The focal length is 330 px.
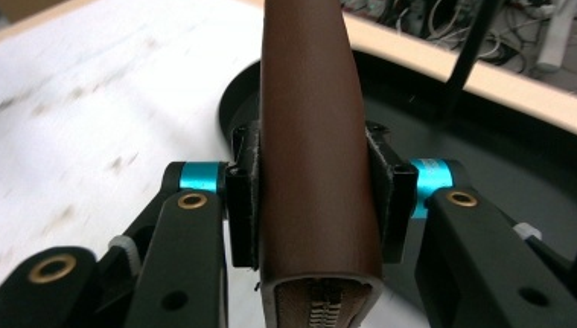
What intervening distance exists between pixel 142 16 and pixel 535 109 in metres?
0.450

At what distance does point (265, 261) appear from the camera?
8.1cm

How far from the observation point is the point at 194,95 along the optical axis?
0.312m

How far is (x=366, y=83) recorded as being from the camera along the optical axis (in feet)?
0.970

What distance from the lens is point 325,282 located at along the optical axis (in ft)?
0.259

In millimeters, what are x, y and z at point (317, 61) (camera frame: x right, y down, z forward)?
(9, -31, 100)

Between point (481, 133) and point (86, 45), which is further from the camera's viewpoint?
point (86, 45)

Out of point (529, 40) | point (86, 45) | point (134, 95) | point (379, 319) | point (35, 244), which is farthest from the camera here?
point (529, 40)

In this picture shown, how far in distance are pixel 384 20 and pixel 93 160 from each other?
1.480 m

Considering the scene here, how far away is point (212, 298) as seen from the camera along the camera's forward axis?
5.0 cm

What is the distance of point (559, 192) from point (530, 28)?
1.606 m

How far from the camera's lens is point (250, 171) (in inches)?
3.21

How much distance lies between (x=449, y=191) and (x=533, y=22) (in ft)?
6.011

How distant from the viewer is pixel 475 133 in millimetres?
253

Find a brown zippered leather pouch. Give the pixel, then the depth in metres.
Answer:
(312, 136), 0.090 metres

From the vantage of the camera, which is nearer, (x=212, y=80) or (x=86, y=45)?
(x=212, y=80)

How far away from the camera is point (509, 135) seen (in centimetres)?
24.1

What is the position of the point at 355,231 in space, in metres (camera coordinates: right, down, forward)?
(0.016, 0.016, 0.080)
